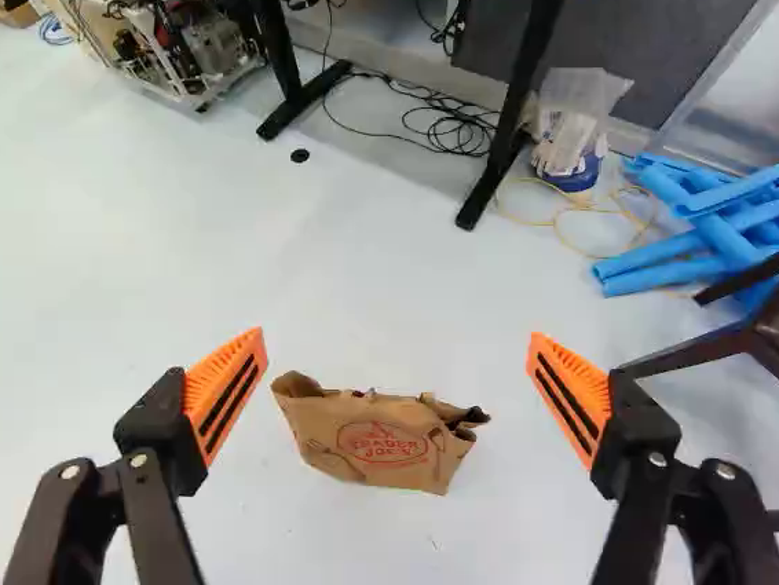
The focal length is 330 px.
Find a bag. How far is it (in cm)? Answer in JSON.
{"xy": [381, 445], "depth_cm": 61.2}
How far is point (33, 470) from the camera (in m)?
0.776
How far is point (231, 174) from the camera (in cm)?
123.0
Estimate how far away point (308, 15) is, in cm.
148.4
